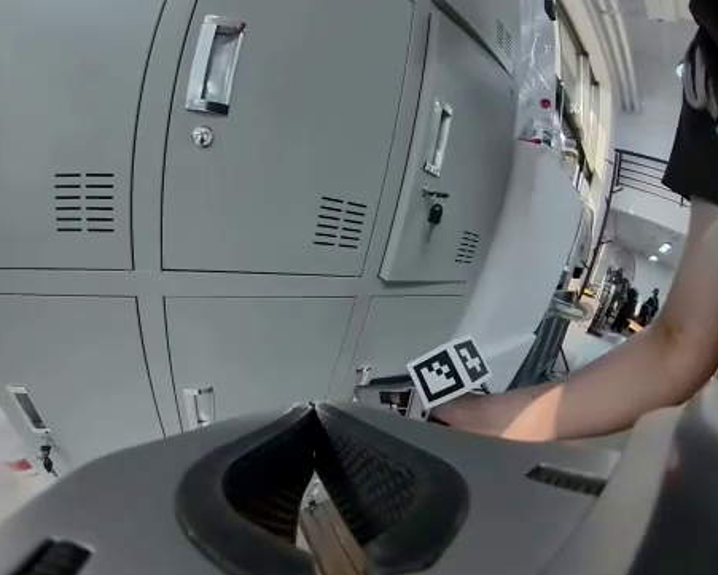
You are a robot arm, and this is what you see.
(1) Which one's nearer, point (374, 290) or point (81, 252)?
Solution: Point (81, 252)
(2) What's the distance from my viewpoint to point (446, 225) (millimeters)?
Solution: About 405mm
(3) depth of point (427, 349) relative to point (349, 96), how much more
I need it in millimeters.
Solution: About 306mm
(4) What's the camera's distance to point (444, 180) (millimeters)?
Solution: About 361mm
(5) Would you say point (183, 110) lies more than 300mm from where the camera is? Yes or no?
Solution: No
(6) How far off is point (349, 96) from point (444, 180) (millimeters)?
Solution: About 193mm
